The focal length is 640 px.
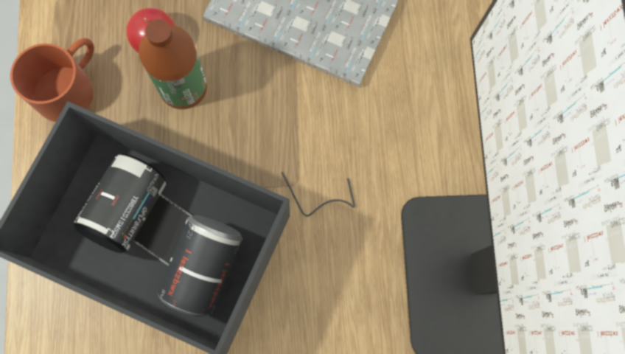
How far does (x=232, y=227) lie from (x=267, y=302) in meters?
0.112

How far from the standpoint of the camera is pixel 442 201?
895 millimetres

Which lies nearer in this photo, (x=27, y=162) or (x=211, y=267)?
(x=211, y=267)

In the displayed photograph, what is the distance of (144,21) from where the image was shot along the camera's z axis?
0.882 metres

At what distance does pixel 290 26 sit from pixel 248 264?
35.0 centimetres

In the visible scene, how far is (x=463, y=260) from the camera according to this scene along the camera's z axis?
877 mm

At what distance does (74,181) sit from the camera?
890 millimetres

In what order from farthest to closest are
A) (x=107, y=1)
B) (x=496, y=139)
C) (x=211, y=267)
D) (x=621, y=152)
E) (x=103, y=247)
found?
(x=107, y=1) → (x=103, y=247) → (x=211, y=267) → (x=496, y=139) → (x=621, y=152)

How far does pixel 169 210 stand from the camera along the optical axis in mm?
876

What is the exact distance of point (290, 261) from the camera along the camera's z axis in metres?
0.879

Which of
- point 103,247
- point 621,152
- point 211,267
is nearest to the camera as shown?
point 621,152

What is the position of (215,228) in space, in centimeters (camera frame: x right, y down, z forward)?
(-11.9, 6.4, 79.3)

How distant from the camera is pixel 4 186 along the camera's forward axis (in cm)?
165.6

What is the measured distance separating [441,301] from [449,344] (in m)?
0.057

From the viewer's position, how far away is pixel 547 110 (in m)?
0.581

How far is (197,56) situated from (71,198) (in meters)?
0.264

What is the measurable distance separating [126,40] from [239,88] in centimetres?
18.3

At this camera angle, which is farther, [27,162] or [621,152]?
[27,162]

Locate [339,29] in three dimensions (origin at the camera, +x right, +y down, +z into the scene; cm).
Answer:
(3.9, -21.6, 94.4)

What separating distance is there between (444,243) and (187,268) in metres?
0.347

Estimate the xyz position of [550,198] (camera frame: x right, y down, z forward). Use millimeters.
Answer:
(215, 19, 581)

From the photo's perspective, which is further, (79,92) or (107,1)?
(107,1)

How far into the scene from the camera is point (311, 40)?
93.8 cm
